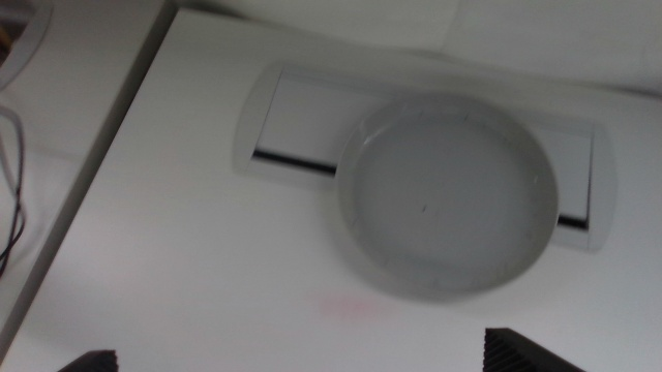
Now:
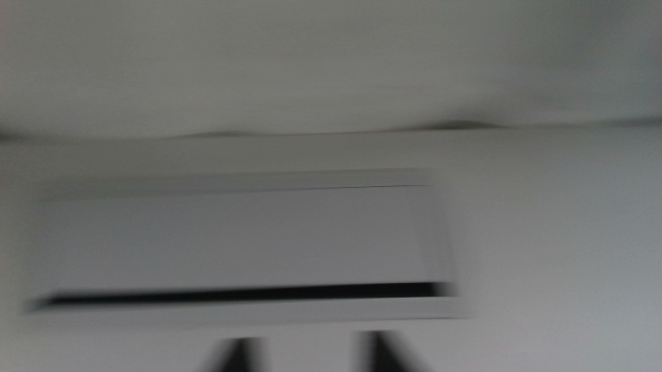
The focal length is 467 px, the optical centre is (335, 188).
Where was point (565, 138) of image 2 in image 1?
out of view
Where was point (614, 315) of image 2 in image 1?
out of view
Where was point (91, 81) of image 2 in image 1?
out of view
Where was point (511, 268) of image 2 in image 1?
out of view
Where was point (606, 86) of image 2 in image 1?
out of view
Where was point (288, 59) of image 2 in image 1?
out of view
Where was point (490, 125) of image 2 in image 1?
out of view
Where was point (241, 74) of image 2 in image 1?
out of view
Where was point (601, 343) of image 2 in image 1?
out of view
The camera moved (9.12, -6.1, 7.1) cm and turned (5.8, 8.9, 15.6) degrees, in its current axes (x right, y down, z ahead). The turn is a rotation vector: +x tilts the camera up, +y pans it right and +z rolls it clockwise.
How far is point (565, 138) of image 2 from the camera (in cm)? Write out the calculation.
Same point in image 1: out of view, so can't triangulate
Depth by eye ≈ 42.2 cm
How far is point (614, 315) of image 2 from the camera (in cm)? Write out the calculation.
Same point in image 1: out of view, so can't triangulate
Depth by eye ≈ 35.1 cm
